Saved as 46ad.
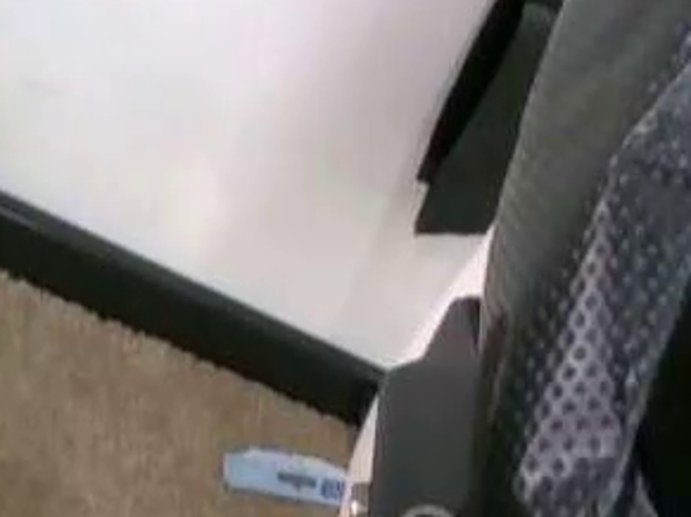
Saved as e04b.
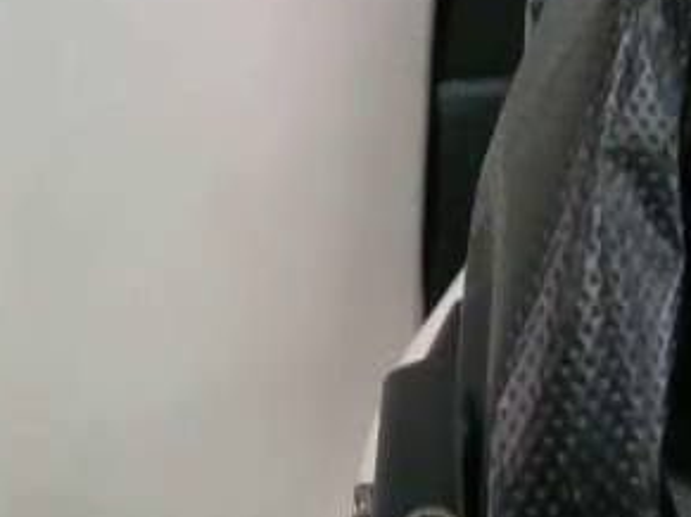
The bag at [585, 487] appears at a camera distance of 7.9 cm.
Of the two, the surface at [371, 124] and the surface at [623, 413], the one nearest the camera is the surface at [623, 413].
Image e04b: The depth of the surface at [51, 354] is 42.9 cm.
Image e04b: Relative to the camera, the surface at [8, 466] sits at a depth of 44.6 cm.
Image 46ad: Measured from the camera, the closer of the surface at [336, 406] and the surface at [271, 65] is the surface at [271, 65].
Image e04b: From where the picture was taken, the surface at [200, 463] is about 46.3 cm away.
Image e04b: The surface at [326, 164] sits 41.7 cm from the camera.
